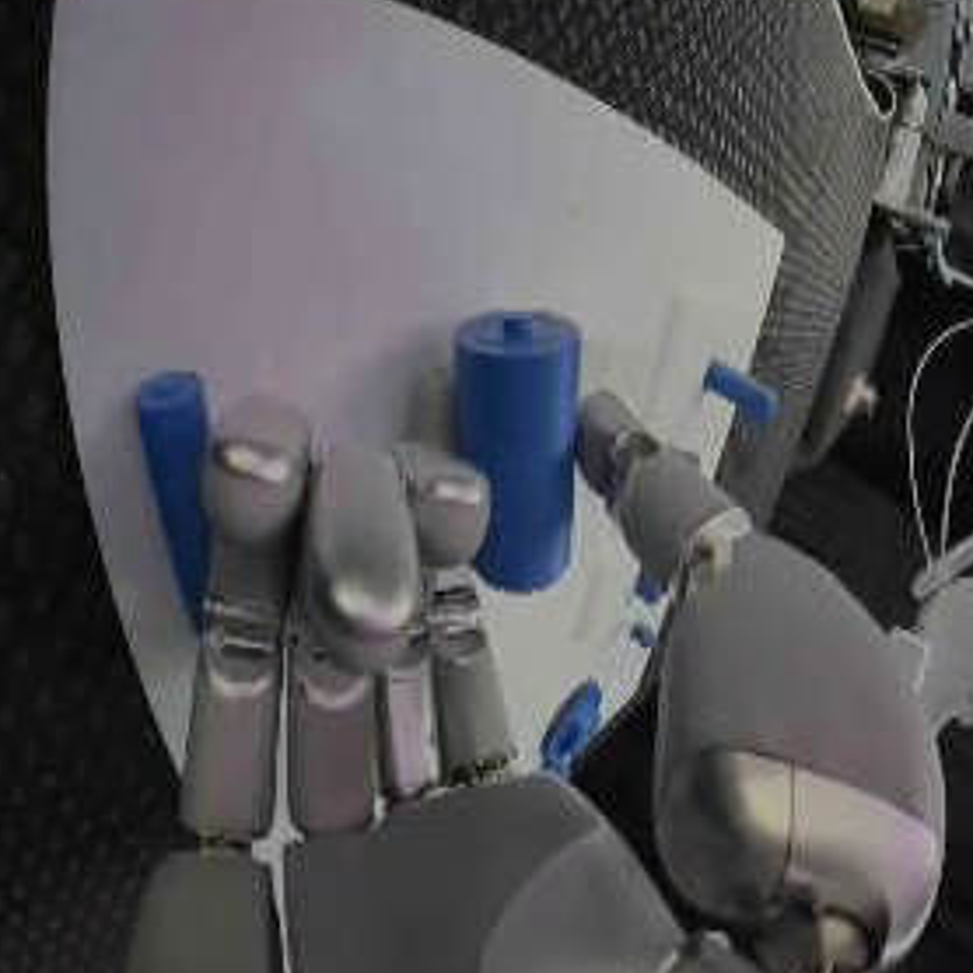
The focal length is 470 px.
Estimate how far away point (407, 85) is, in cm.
9.3
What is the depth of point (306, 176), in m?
0.09
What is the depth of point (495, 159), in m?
0.12
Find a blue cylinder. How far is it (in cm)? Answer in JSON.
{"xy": [516, 376], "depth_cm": 11.6}
